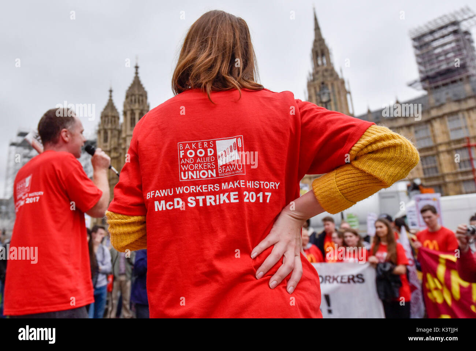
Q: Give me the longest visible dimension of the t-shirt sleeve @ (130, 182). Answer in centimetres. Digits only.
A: 25.3
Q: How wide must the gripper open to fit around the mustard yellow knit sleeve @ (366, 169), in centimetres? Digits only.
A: 11.7
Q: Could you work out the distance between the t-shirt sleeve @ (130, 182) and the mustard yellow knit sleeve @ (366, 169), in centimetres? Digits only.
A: 60.3
